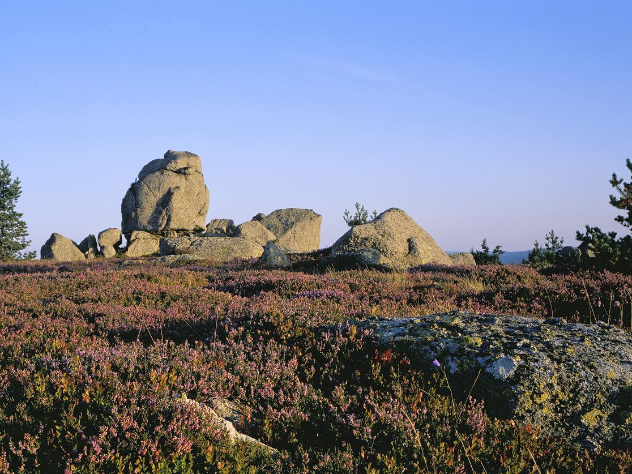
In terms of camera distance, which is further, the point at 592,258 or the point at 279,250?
the point at 279,250

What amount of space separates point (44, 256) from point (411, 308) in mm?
43499

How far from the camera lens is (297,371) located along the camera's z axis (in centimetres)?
482

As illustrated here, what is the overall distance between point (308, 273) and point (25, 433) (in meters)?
13.7

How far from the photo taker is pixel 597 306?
357 inches

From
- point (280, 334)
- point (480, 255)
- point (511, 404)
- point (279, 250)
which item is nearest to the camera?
point (511, 404)

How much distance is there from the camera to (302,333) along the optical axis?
5455 millimetres

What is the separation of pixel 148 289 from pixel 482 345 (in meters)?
7.39

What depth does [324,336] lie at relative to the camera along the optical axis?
5.22m

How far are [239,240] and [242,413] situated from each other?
91.0 feet

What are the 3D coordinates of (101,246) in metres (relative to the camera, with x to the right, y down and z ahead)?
(-20.42, 0.87, 45.04)

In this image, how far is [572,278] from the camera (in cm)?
1226

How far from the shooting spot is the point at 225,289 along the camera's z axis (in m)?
11.3

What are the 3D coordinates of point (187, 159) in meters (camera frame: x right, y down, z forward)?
(-13.43, -8.02, 49.55)

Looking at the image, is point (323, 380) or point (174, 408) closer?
point (174, 408)

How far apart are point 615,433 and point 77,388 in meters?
4.40

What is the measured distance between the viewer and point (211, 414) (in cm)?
350

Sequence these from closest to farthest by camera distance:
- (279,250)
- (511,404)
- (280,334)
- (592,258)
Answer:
1. (511,404)
2. (280,334)
3. (592,258)
4. (279,250)

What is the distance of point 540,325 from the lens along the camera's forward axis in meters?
5.50

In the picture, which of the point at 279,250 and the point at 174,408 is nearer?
the point at 174,408

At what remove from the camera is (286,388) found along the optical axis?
4290 millimetres

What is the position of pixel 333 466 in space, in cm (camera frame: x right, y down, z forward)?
(11, 149, 312)

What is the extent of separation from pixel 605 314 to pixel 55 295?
1074cm
